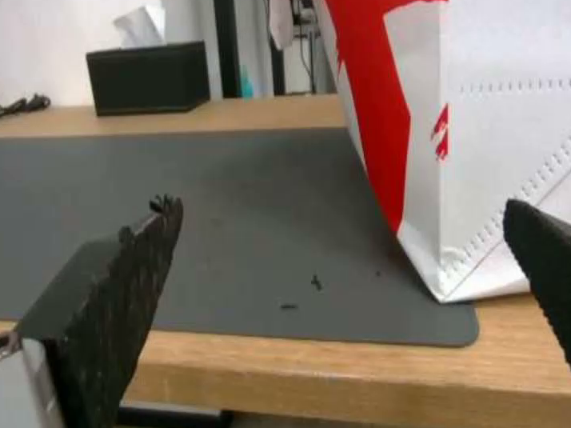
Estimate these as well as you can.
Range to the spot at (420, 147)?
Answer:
About 0.223 metres from the camera.
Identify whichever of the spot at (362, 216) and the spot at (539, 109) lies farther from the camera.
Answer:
The spot at (362, 216), it's more distant.
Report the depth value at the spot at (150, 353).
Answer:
Its depth is about 0.249 metres.
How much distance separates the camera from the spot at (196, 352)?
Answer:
Maybe 0.244 metres.
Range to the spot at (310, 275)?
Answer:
Its depth is about 0.298 metres.
